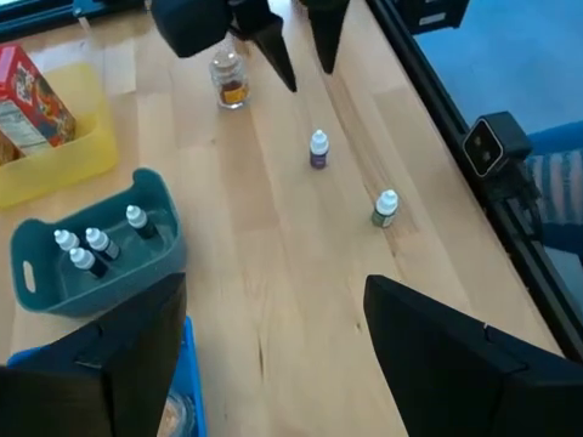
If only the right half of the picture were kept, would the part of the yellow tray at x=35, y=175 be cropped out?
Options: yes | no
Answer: yes
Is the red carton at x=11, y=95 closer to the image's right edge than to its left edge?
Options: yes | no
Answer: no
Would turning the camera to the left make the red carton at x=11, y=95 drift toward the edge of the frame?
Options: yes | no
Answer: no
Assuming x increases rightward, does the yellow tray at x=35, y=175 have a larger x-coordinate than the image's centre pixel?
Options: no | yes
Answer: no
